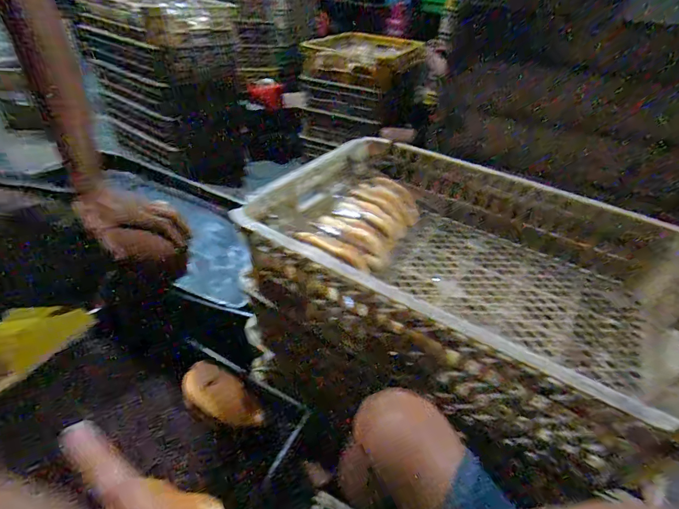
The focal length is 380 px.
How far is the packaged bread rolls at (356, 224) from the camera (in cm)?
71.1
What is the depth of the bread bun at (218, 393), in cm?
58.8
